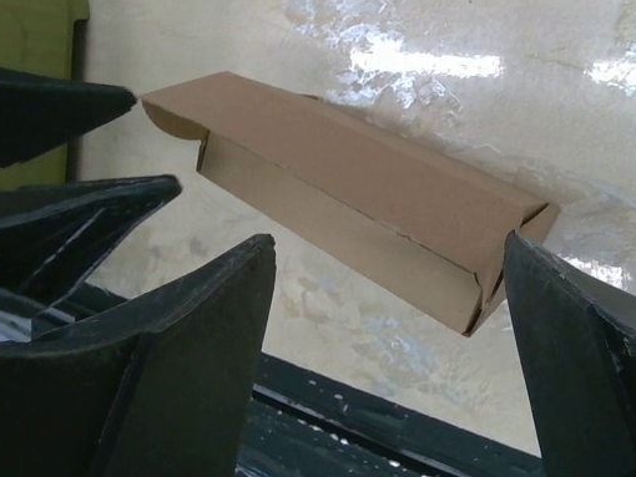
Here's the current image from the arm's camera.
tool tip to the box at 357,191 along axis: 4cm
